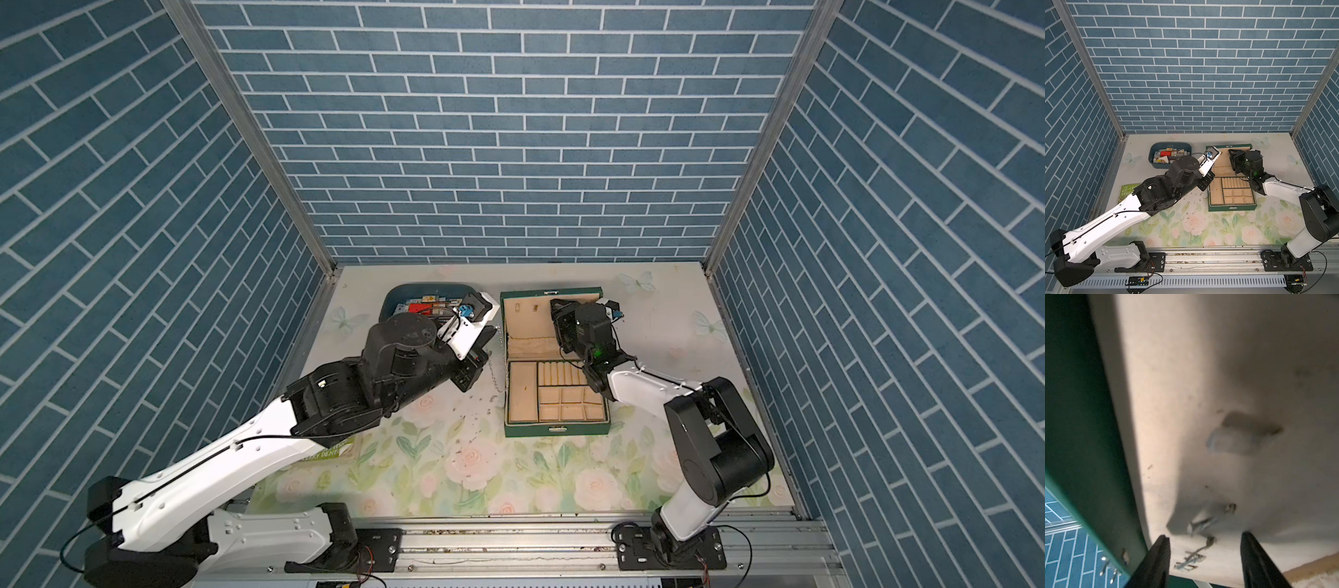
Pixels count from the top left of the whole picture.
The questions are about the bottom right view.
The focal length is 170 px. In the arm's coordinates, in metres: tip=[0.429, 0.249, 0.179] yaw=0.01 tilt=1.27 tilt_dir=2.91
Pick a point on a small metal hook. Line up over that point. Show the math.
Small metal hook: pixel (1205, 519)
Where the gripper would land: (1202, 540)
Offset right in the picture ≈ 0.005 m
Offset up in the picture ≈ 0.016 m
Picture right, in the arm's axes = (cos(yaw), sin(yaw)) = (cos(0.01), sin(0.01)) = (1.000, 0.010)
Picture up, in the arm's axes = (-sin(yaw), cos(yaw)) = (-0.010, 1.000)
Move = offset right · picture right + offset up · picture up = 0.005 · (1.000, 0.010) + 0.016 · (-0.010, 1.000) = (0.005, 0.016) m
New position = tip + move = (0.429, 0.249) + (0.005, 0.016) = (0.434, 0.265) m
Length of the move = √(0.005² + 0.016²) = 0.017 m
Lined up already (within 0.02 m)? 0.017 < 0.02, so yes
